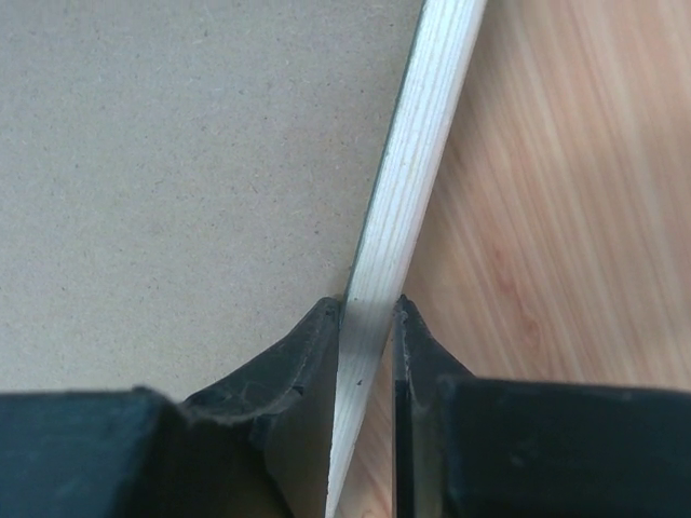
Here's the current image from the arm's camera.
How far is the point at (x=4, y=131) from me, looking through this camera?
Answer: About 153 mm.
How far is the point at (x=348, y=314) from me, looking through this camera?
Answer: About 146 mm.
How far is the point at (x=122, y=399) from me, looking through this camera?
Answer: About 35 mm.
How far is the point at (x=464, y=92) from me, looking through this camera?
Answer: About 137 mm.
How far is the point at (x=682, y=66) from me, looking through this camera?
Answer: About 125 mm.
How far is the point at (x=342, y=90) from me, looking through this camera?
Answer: About 138 mm.
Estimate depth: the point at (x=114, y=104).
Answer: About 147 mm.
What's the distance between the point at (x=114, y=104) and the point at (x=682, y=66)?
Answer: About 169 mm.
